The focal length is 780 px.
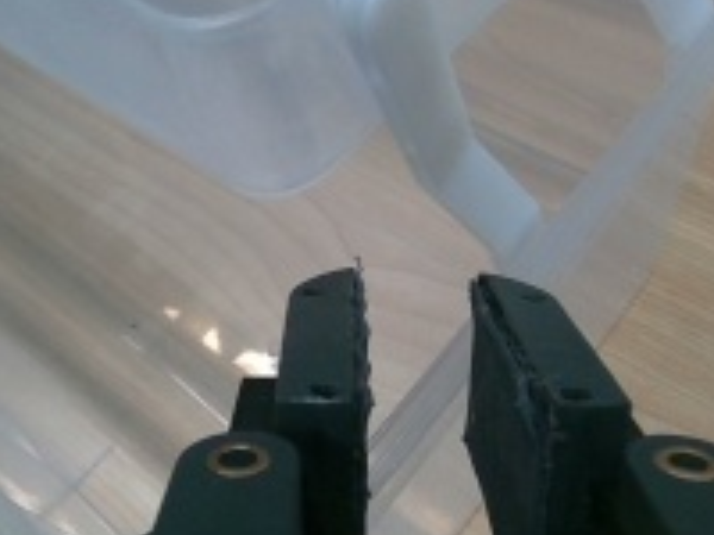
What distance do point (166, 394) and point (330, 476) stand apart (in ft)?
0.527

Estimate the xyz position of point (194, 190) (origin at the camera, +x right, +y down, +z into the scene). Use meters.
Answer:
(-0.057, -0.027, 0.274)

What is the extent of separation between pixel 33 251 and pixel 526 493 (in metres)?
0.232

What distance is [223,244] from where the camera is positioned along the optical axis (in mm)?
259

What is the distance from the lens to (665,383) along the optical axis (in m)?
0.208

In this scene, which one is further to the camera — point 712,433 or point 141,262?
point 141,262

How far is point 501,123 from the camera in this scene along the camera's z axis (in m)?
0.269

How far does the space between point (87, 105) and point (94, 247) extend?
7.4 cm

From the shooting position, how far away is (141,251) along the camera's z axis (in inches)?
10.32

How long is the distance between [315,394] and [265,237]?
0.181m

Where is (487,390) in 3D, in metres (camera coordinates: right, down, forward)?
(0.016, 0.015, 0.094)

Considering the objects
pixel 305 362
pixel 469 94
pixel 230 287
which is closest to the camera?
pixel 305 362

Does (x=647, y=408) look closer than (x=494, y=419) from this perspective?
No

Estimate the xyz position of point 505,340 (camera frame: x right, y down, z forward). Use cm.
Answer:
(1.7, 0.9, 9.0)

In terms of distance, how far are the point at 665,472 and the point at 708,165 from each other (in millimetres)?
202

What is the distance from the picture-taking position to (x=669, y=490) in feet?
0.220

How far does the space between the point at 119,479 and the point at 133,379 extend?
3.2cm

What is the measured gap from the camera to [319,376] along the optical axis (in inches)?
3.24

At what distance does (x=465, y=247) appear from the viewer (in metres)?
0.242

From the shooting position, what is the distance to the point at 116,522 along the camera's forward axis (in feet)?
0.683

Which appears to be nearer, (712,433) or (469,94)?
(712,433)

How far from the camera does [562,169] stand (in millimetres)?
254

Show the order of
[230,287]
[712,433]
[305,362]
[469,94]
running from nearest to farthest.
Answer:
1. [305,362]
2. [712,433]
3. [230,287]
4. [469,94]
